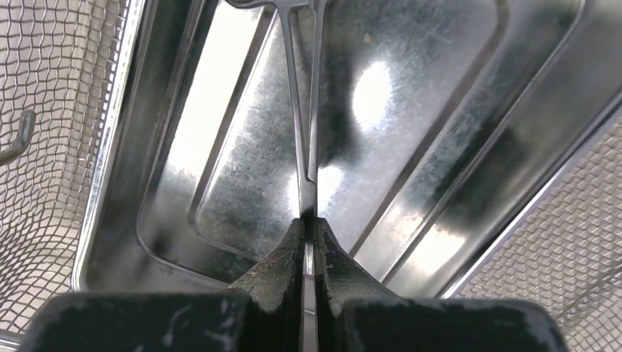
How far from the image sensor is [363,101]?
0.534 feet

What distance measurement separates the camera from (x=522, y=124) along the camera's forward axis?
0.531 feet

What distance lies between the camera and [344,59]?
6.08 inches

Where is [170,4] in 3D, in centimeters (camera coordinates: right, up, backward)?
(-6.0, 7.3, -14.7)

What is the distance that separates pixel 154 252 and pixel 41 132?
86 millimetres

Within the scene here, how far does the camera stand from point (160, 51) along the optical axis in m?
0.154

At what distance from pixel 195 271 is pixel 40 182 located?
97 millimetres

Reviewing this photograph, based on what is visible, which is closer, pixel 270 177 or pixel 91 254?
pixel 91 254

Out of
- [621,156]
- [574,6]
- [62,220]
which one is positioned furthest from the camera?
[62,220]

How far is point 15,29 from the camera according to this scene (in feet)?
0.510

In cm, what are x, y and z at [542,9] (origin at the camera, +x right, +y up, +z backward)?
(9.8, 7.1, -14.2)

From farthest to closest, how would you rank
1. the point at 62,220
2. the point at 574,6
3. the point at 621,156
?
1. the point at 62,220
2. the point at 621,156
3. the point at 574,6

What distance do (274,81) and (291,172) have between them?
0.047 metres

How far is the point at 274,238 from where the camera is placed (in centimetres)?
20.0

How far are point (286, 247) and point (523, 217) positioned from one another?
10.2cm

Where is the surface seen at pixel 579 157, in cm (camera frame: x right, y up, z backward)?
(10.3, 0.7, -12.8)

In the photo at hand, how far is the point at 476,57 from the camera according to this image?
6.00 inches

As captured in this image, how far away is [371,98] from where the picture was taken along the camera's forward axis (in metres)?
0.162

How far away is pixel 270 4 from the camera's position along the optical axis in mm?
144

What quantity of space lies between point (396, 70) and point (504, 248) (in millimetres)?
127

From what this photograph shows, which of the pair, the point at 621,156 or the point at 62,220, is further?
the point at 62,220

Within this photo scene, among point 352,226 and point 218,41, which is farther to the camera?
point 352,226

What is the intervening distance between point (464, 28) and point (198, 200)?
0.156 m
